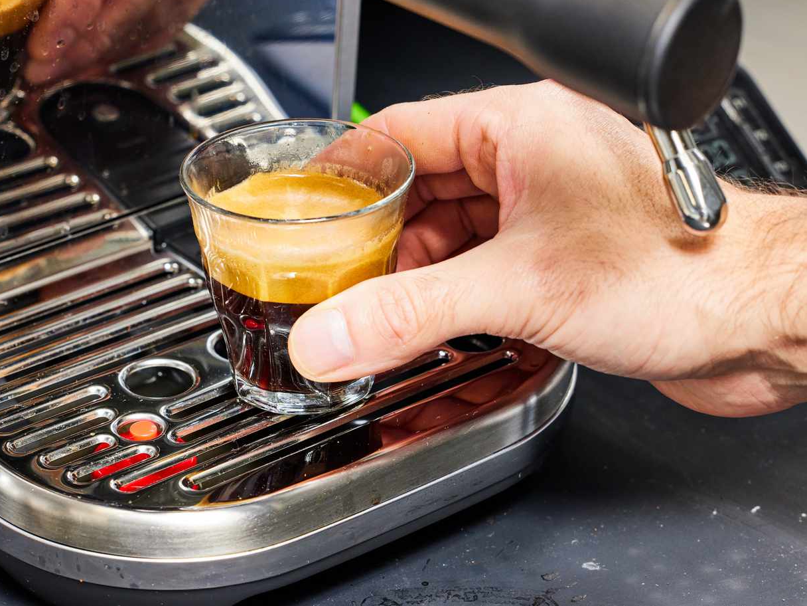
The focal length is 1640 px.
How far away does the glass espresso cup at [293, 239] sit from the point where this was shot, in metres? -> Approximately 0.420 m.
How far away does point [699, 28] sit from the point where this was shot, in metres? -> Approximately 0.331 m.
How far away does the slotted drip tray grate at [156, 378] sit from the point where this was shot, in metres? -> Approximately 0.478 m.
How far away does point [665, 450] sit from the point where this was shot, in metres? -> Approximately 0.498 m.
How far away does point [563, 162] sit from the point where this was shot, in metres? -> Approximately 0.452 m.
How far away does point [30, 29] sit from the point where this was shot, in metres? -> Approximately 0.478 m.
